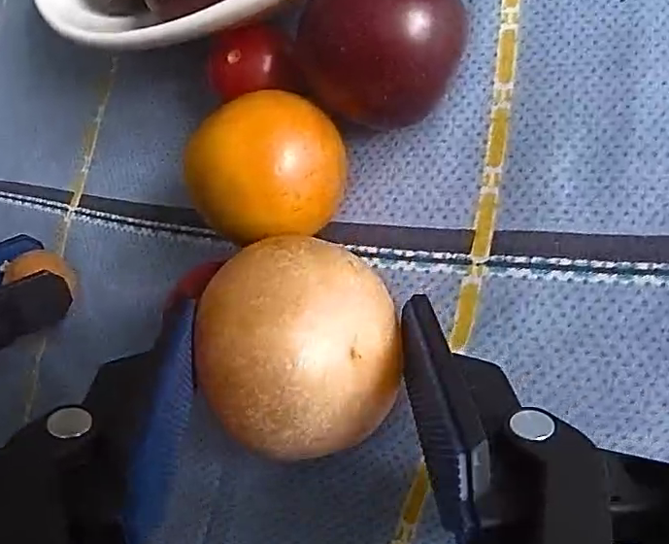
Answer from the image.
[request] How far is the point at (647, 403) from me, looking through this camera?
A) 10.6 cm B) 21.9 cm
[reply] A)
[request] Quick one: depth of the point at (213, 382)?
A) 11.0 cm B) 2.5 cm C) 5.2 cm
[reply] A)
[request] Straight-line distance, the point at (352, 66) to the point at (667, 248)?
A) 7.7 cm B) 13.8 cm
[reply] A)
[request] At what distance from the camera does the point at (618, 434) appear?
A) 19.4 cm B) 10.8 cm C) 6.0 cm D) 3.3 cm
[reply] B)
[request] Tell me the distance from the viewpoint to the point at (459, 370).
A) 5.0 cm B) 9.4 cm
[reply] B)
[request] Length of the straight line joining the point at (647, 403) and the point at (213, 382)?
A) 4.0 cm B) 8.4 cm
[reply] B)
